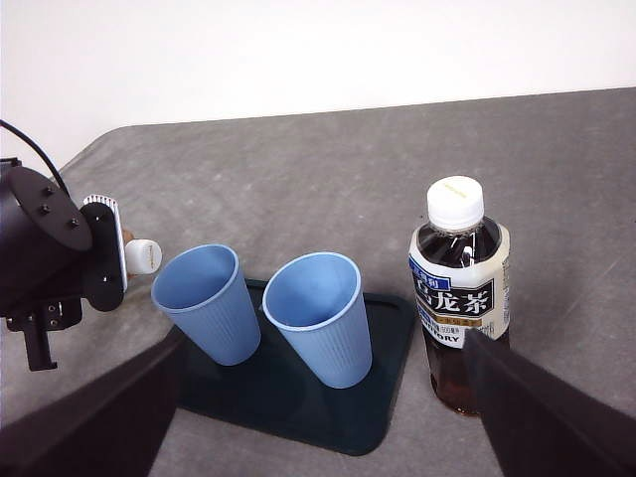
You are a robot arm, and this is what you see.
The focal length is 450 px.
<question>The tray located at (270, 393) - up or down from the gripper's centerline in the wrist image?</question>
<answer>down</answer>
<question>What is the lateral distance, with direction, from the gripper tips to the white cap located at (455, 198)? No need to be exact. Spell it out.</question>
<answer>seven centimetres right</answer>
<question>How far should the hand move laterally to line up with the bottle located at (458, 252)? No need to be exact. Spell it out.</question>
<answer>eight centimetres right</answer>
<question>left or right of the jaws: the tray located at (270, 393)</question>
<answer>left</answer>
